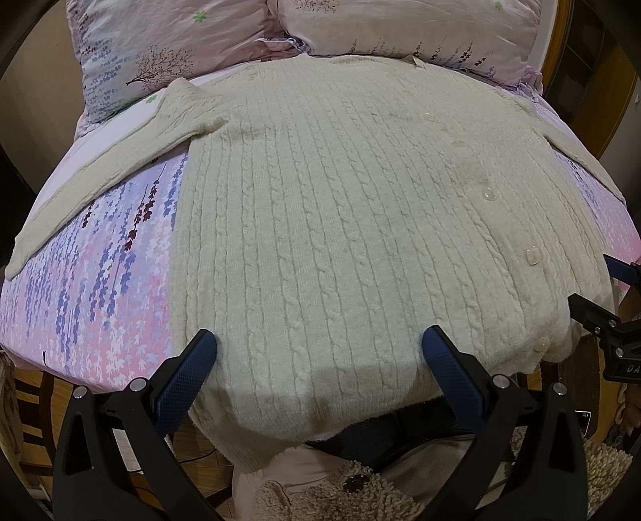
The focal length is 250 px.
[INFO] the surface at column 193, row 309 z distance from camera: 11.5 cm.
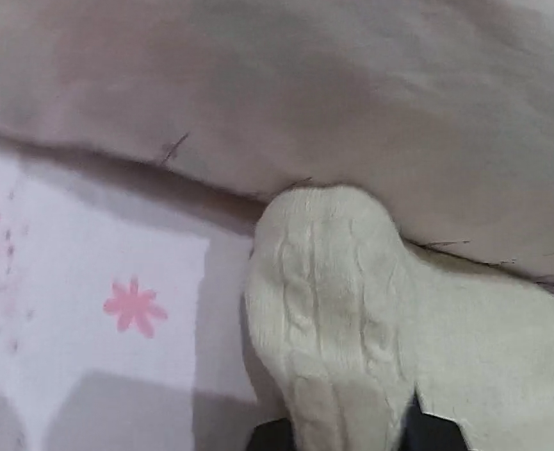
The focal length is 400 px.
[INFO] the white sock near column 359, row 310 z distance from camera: 11.1 cm.
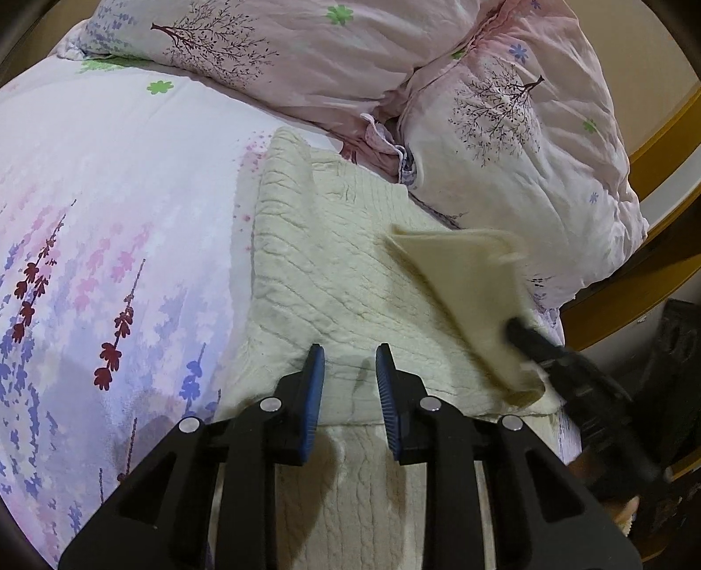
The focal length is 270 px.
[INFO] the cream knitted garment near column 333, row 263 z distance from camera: 14.9 cm.
